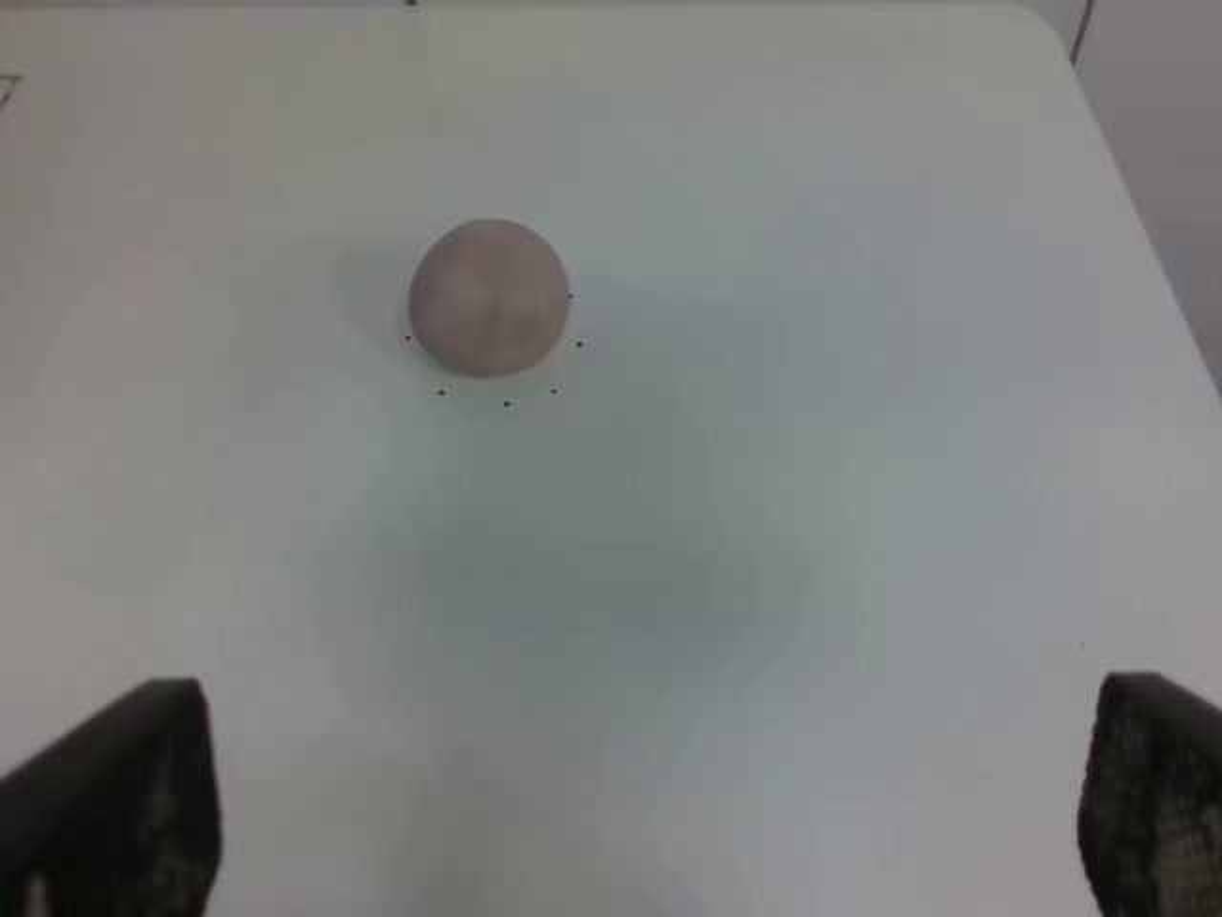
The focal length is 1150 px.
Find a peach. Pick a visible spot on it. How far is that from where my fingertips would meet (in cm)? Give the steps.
Where the fingertips would meet: at (651, 761), depth ~ 12.0 cm
Peach: at (491, 291), depth ~ 48.9 cm
Forward = object depth - fingertip depth = 48.9 - 12.0 = 36.9 cm
Right of the fingertips ~ -5.4 cm
Down from the fingertips ~ -10.5 cm
Distance = sqrt(forward**2 + right**2 + down**2) = sqrt(36.9**2 + (-5.4)**2 + (-10.5)**2) = 38.7 cm
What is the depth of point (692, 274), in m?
0.544
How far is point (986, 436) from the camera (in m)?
0.479
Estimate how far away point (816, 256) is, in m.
0.550
